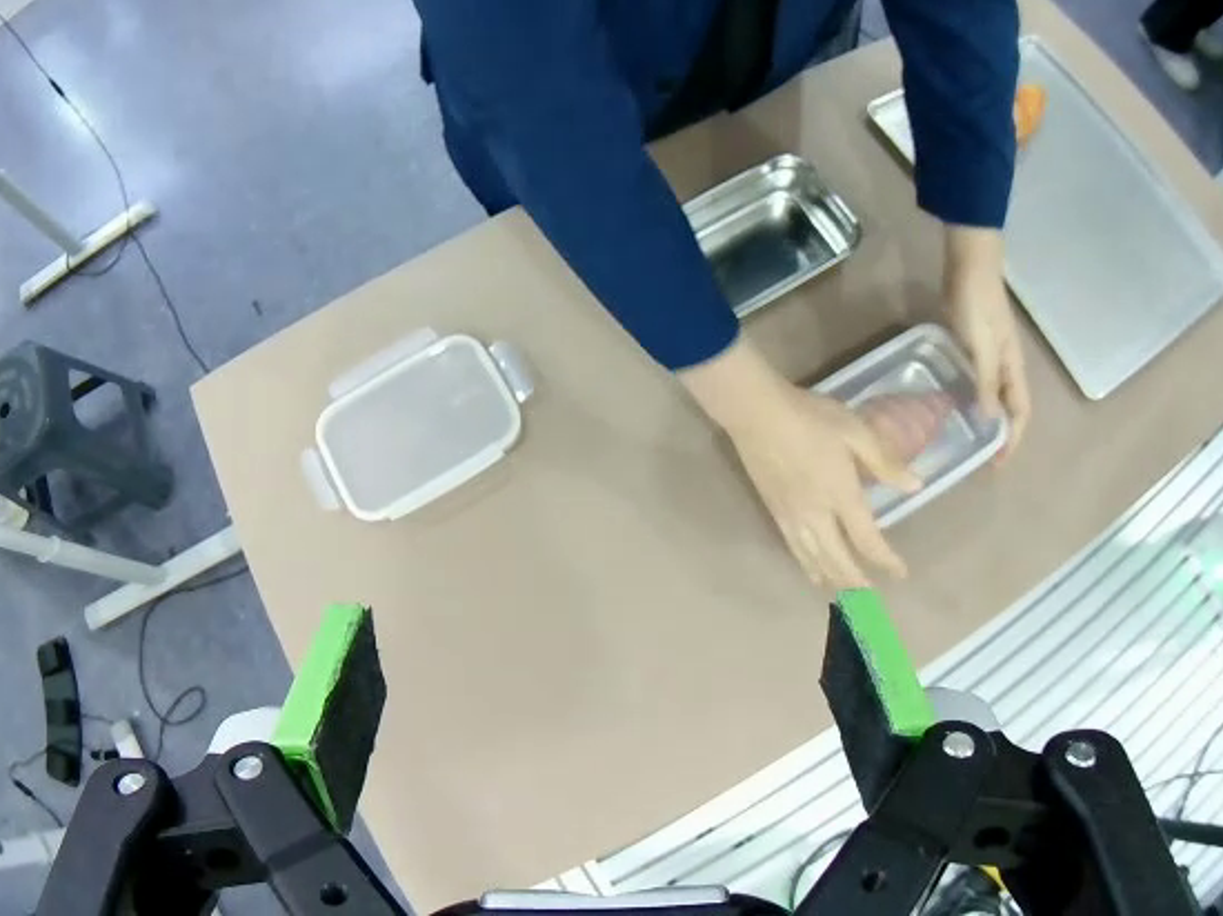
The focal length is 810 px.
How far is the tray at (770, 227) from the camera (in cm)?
81.7
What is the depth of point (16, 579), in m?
1.668
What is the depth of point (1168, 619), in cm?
76.4
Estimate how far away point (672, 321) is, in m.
0.572
